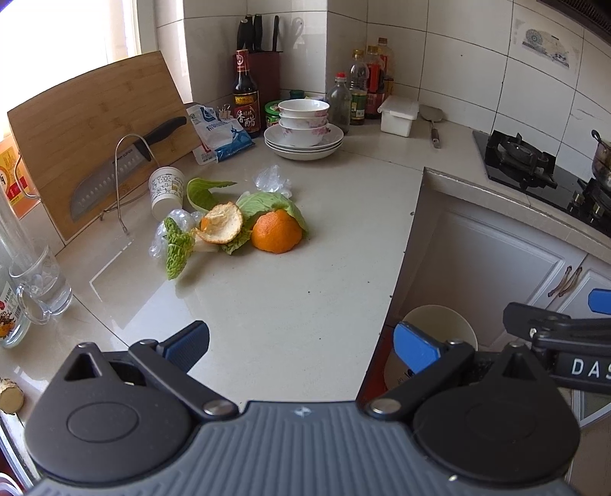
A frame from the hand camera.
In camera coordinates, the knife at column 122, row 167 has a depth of 40.6 cm.
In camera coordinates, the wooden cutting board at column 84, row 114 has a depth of 33.1 cm.
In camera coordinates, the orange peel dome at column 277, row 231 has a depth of 38.6 cm.
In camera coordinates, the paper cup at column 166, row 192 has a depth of 42.2 cm.
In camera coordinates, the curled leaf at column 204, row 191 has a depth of 48.4 cm.
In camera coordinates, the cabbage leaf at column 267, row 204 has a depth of 39.7 cm.
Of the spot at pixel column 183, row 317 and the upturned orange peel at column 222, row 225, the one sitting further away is the upturned orange peel at column 222, row 225.
